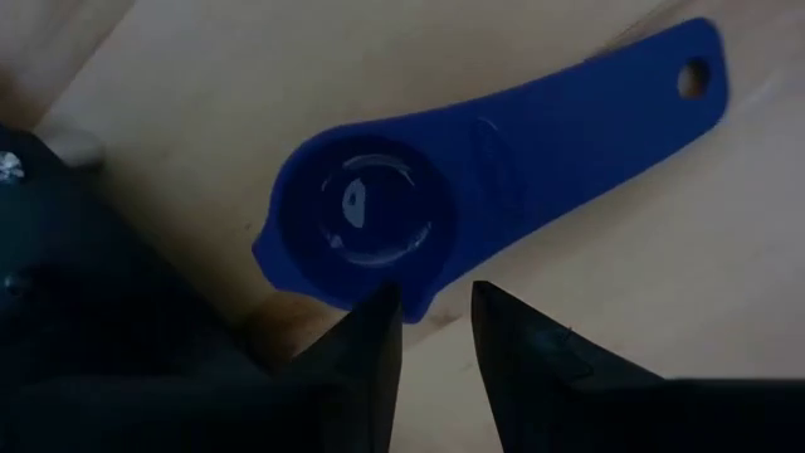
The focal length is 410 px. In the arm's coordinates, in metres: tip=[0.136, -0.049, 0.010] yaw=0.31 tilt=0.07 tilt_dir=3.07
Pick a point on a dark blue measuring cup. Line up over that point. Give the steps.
Dark blue measuring cup: pixel (377, 220)
Spot straight below the gripper: (442, 291)
Error right in the image ≈ -0.019 m
Error up in the image ≈ 0.017 m
Image right, in the arm's axes = (cos(yaw), sin(yaw)) = (cos(0.31), sin(0.31)) = (0.952, 0.305)
Image up, in the arm's axes = (-sin(yaw), cos(yaw)) = (-0.305, 0.952)
Move = error right × image right + error up × image up = -0.019 × (0.952, 0.305) + 0.017 × (-0.305, 0.952) = (-0.023, 0.010) m
Goal = tip + move = (0.136, -0.049) + (-0.023, 0.010) = (0.113, -0.039) m
Distance to move = √((-0.023)² + 0.010²) = 0.025 m
Already lined up (within 0.02 m)? 0.025 ≥ 0.02, so no
